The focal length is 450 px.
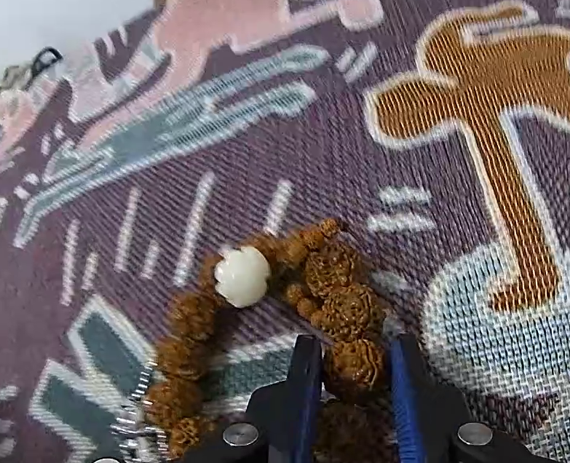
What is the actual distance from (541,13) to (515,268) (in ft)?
0.563

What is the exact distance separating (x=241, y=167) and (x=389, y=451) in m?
0.148

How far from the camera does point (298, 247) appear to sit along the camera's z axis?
0.489ft

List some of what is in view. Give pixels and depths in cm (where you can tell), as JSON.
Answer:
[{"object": "white bead", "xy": [240, 276], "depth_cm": 13.9}, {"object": "brown bead bracelet", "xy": [193, 315]}]

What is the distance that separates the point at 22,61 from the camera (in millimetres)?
1626

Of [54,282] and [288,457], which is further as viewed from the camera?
[54,282]

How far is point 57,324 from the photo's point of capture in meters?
0.211

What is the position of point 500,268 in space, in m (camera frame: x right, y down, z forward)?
(0.072, 0.013, 0.138)

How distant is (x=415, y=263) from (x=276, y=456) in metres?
0.097

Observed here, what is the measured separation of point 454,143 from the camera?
0.177 m

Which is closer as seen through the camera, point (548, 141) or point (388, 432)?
point (388, 432)

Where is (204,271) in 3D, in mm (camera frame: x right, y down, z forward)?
(-35, 17, 189)

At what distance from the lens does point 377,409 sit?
0.126m

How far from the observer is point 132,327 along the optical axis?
18.8cm

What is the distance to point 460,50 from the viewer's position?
0.210 metres

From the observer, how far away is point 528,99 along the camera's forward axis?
6.87 inches

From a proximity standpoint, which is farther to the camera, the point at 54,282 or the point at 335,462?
the point at 54,282

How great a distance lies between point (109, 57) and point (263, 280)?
0.326 meters
